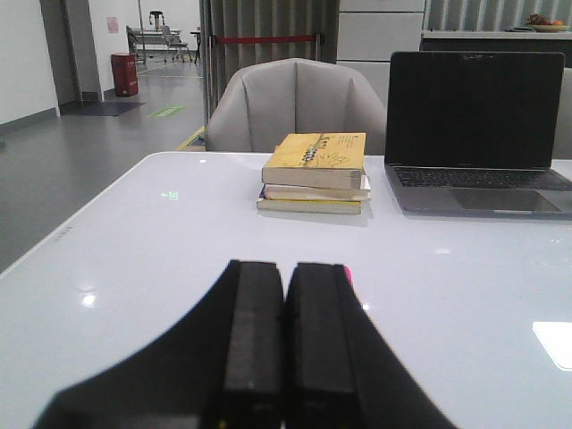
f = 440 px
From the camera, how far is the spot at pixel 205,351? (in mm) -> 76 millimeters
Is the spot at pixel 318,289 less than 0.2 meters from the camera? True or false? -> true
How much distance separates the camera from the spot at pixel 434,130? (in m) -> 0.808 meters
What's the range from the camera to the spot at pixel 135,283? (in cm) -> 46.9 centimeters
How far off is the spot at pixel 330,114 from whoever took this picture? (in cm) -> 116.5 centimeters
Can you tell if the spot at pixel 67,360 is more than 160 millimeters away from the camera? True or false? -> true
